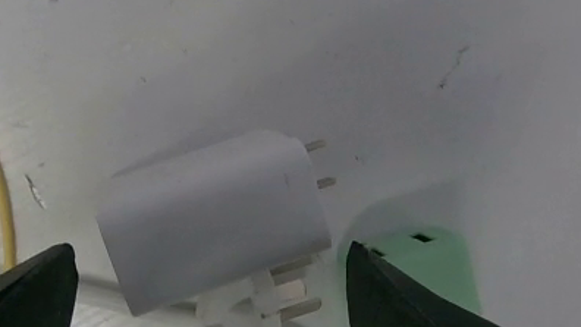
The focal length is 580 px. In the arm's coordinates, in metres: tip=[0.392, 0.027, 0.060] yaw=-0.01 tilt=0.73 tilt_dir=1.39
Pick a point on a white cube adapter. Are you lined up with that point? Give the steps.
White cube adapter: pixel (192, 222)
Going straight down, the gripper lands at: (208, 260)
Offset right in the image ≈ -0.004 m
Offset up in the image ≈ 0.011 m
Image right, in the arm's axes = (cos(yaw), sin(yaw)) = (cos(-0.01), sin(-0.01)) = (1.000, -0.010)
Image up, in the arm's axes = (-sin(yaw), cos(yaw)) = (0.010, 1.000)
Move = offset right × image right + offset up × image up = -0.004 × (1.000, -0.010) + 0.011 × (0.010, 1.000) = (-0.004, 0.011) m
Target = tip + move = (0.392, 0.027) + (-0.004, 0.011) = (0.388, 0.038) m
Length of the move = √((-0.004)² + 0.011²) = 0.012 m
Lined up (within 0.02 m)? 0.012 < 0.02, so yes
